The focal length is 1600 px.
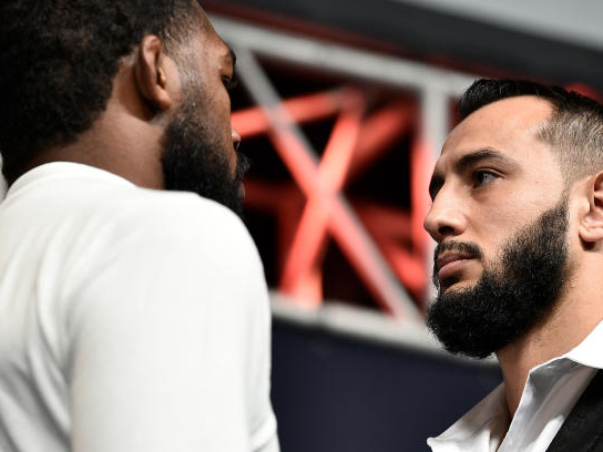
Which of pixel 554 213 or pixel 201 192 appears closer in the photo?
pixel 201 192

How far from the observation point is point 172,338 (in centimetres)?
135

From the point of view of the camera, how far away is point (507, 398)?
2406 mm

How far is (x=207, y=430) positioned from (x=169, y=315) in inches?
4.1

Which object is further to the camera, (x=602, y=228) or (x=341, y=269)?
(x=341, y=269)

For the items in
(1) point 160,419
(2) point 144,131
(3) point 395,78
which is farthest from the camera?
(3) point 395,78

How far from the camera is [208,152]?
164 cm

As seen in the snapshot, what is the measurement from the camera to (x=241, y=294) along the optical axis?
140 cm

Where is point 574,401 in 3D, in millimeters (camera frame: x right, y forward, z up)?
(376, 2191, -242)

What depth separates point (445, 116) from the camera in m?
6.87

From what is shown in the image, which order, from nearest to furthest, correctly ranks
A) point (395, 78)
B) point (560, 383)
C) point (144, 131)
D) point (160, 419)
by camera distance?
point (160, 419) → point (144, 131) → point (560, 383) → point (395, 78)

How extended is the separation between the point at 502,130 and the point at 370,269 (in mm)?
4148

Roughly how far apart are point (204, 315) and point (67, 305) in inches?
4.8

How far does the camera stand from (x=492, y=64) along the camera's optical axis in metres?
6.91

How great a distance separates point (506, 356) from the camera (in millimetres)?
2398

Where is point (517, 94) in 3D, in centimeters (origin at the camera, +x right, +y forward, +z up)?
(36, 267, 22)

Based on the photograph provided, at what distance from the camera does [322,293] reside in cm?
732

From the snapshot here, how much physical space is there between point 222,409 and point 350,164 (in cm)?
580

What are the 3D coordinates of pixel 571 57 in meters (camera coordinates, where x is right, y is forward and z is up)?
(1.17, 6.94, 0.73)

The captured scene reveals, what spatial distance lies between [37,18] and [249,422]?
0.49 m

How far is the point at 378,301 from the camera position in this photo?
746cm

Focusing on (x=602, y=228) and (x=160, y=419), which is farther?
(x=602, y=228)

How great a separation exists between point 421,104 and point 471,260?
4.47 m
